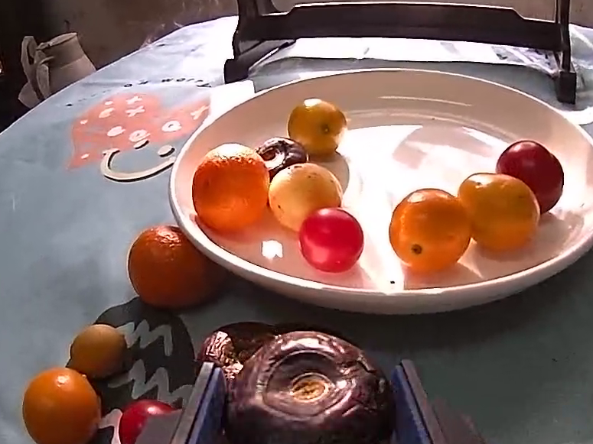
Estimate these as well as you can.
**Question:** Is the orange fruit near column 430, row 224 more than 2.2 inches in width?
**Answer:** no

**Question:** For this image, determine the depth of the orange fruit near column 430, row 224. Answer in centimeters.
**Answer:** It's roughly 19.2 centimeters from the lens.

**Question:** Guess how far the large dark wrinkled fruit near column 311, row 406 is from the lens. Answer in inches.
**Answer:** 4.2 inches from the camera.

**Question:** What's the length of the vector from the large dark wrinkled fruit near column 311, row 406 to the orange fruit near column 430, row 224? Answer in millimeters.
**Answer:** Best guess: 110 millimeters.

